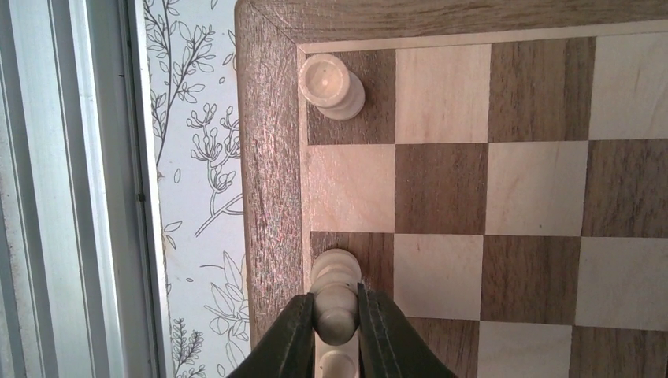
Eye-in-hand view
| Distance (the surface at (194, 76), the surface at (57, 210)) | 9.5 cm |
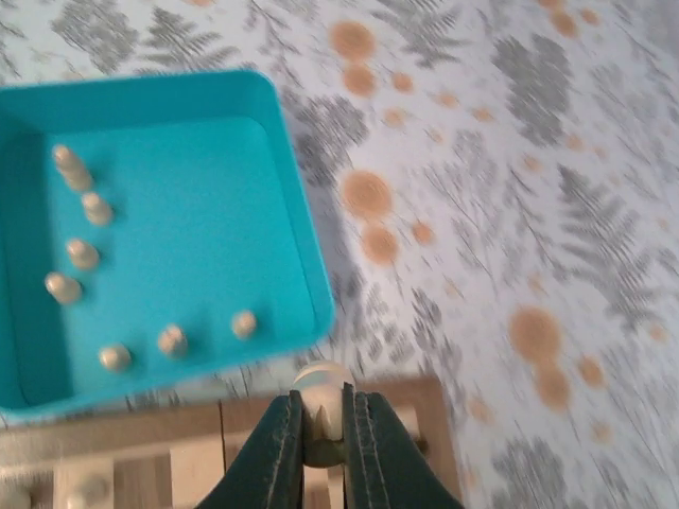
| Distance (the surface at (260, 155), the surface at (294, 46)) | 11.0 cm |
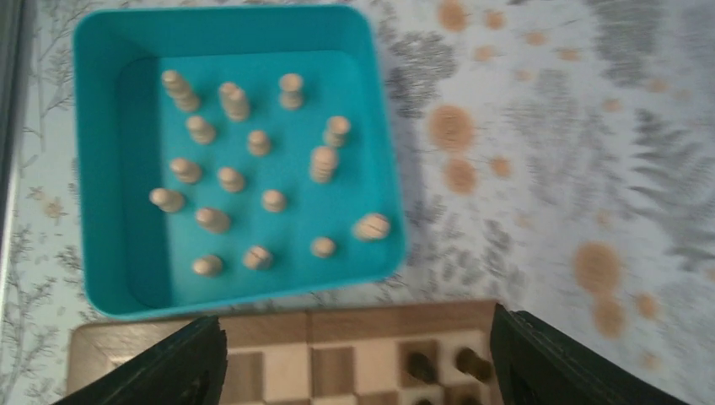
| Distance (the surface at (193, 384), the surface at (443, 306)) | 20.2 cm |
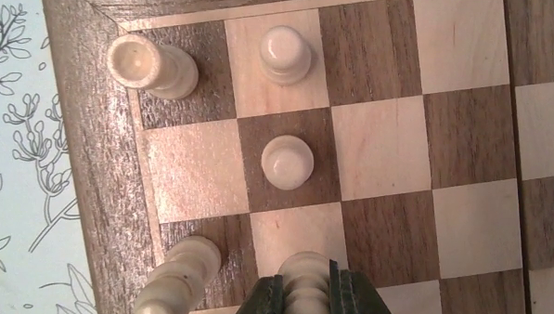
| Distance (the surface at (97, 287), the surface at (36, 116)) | 6.9 cm |
